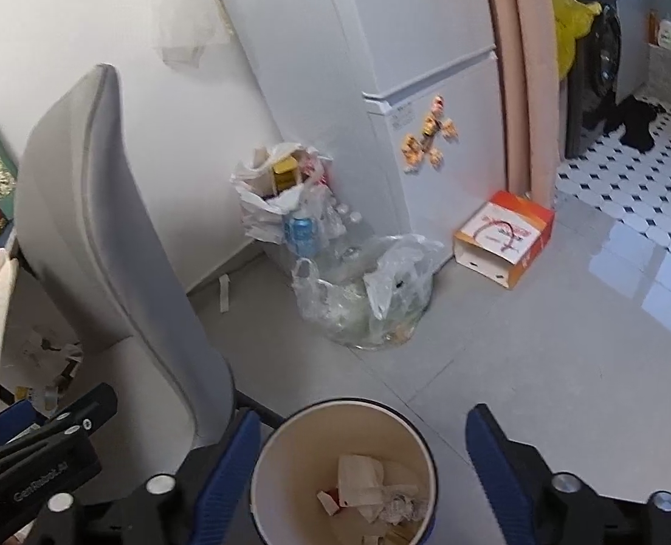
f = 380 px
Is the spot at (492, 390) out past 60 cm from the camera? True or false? True
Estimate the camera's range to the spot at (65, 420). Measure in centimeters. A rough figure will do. 12
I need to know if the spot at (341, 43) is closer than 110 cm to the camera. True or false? True
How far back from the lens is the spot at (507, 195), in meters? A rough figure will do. 1.09
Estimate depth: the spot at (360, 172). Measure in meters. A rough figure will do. 0.94
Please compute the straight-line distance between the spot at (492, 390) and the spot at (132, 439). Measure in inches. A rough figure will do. 31
